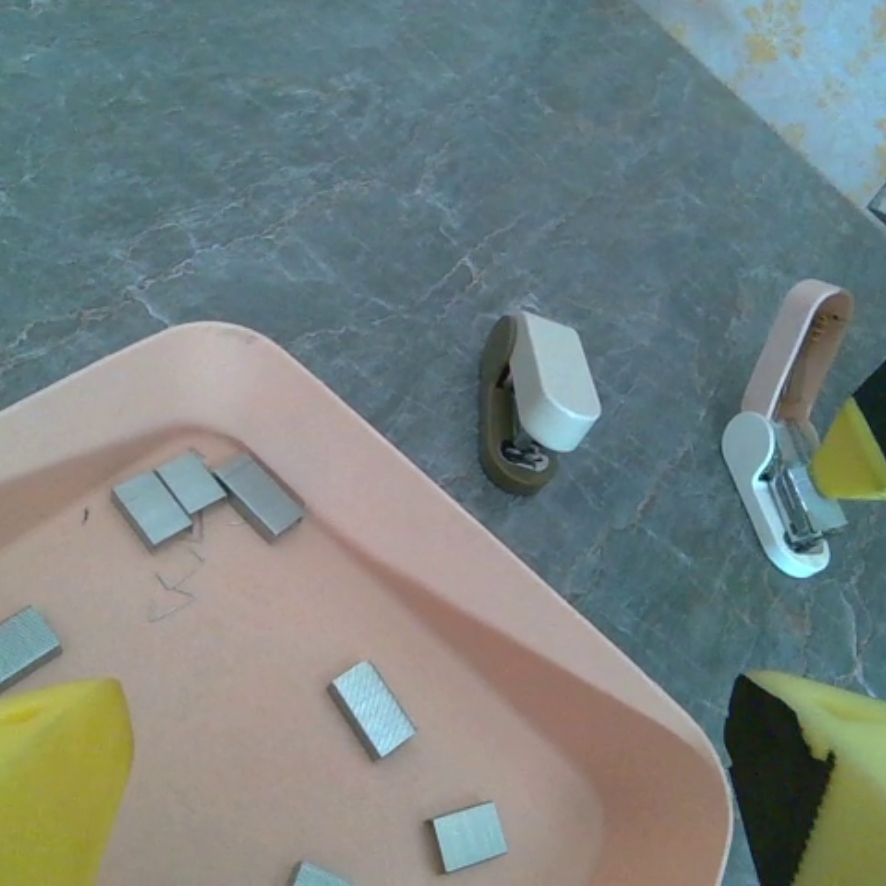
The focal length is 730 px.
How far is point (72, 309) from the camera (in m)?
0.23
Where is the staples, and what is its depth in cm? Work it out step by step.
Location: (371, 709)
Edges: (346, 672), (396, 748)
Span in the image = √((396 - 346)² + (748 - 672)²) = 91 px
Real span ≈ 2.3 cm
Depth = focal length × real span / span in the image = 730 × 2.3 / 91 = 18.5 cm
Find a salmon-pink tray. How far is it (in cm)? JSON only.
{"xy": [390, 484], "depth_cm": 19.1}
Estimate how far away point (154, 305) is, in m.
0.24
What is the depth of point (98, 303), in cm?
23.4
